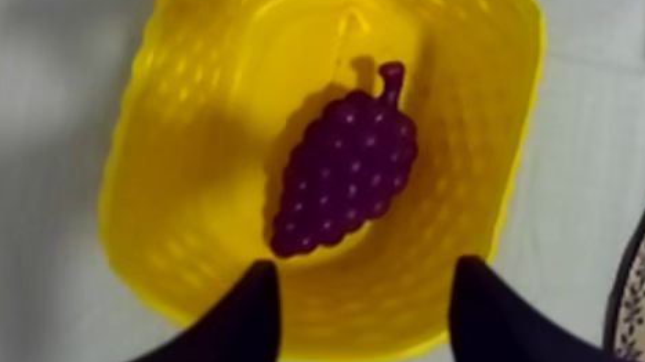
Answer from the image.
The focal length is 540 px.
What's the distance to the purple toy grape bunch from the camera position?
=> About 31.1 cm.
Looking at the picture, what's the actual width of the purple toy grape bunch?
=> About 6.6 cm.
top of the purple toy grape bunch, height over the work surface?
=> About 5.1 cm.
